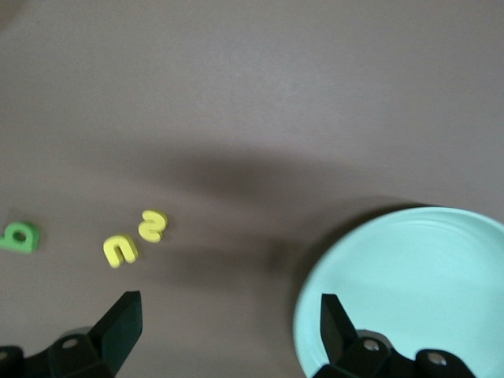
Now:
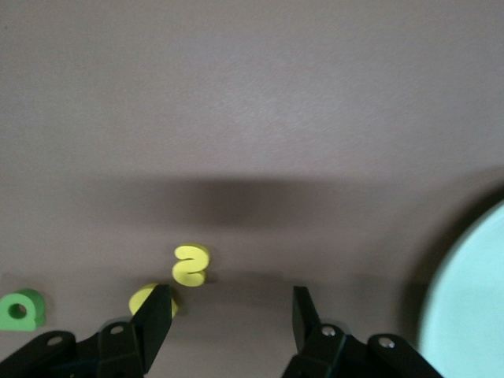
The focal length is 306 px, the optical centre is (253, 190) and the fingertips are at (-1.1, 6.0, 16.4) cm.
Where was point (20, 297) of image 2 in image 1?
[22, 226]
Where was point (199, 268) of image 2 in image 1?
[158, 230]
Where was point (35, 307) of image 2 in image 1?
[33, 236]
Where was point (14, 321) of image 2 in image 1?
[15, 244]
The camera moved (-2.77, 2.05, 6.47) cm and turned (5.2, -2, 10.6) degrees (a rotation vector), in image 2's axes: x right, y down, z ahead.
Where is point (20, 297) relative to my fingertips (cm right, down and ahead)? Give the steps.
Same point in image 1: (22, 226)
Lens distortion: small, but there's too little parallax to triangulate reliably
Depth by eye: about 18.8 cm
Right of the camera: about -14.5 cm
Down from the camera: about 6.7 cm
Offset = (right, down, depth) - fingertips = (-14.5, 6.7, 18.8) - (-1.1, 6.0, 16.4) = (-13.4, 0.7, 2.4) cm
Would the fingertips close on that exact spot? no
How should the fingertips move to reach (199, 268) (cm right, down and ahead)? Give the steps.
Same point in image 1: (158, 230)
Lens distortion: small
Corrected for the turn = (158, 230) rotated by (-5.2, 2, -10.6) degrees = (179, 274)
Parallax in x = 179 - 199 = -20 px
Pixels from centre = 179 - 253 = -74 px
Depth = (focal length * move right - pixels from centre * move ahead) / parallax = (306 * (-2.77) - (-74) * 6.47) / (-20) = (-847.62 - (-478.78)) / (-20) = -368.84 / (-20) = 18.4 cm
Right of the camera = (x - centre x) * depth / focal length = (199 - 253) * 18.4 / 306 = -3.2 cm
Down from the camera = (y - centre y) * depth / focal length = (268 - 190) * 18.4 / 306 = 4.7 cm
Offset = (right, down, depth) - fingertips = (-3.2, 4.7, 18.4) - (-1.1, 6.0, 16.4) = (-2.1, -1.3, 2.0) cm
Would the fingertips close on that exact spot? no
